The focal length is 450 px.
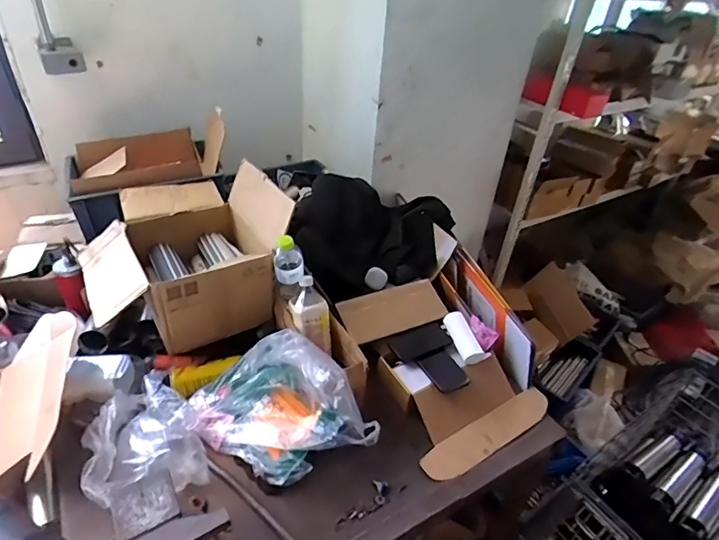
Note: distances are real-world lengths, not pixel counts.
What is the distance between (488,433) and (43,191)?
1515 mm

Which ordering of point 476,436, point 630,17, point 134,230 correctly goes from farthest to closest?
point 630,17, point 134,230, point 476,436

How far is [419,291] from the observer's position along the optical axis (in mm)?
1209

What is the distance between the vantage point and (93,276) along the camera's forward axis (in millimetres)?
1004

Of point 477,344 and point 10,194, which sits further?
point 10,194

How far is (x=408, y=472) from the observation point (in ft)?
3.059

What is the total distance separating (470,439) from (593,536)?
1.205 feet

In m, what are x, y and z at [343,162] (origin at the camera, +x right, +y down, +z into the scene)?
(-0.060, -0.407, 1.701)

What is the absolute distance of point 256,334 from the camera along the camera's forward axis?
1094 mm

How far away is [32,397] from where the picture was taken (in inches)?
35.13

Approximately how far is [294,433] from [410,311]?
0.442 meters

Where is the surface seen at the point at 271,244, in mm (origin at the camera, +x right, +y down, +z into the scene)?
(-204, -58, 1041)

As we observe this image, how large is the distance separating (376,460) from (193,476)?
1.230ft

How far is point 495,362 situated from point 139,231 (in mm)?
926

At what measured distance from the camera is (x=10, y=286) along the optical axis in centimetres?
112.8

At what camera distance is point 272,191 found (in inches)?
40.72

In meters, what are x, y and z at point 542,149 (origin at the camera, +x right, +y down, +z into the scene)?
(0.773, -0.510, 1.903)

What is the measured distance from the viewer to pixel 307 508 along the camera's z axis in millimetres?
852

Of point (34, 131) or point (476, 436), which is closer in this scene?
point (476, 436)

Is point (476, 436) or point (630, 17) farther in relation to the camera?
point (630, 17)

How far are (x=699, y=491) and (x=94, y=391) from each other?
1602 millimetres

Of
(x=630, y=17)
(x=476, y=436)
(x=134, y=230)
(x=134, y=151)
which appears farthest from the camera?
(x=630, y=17)

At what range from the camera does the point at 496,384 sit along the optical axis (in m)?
1.068
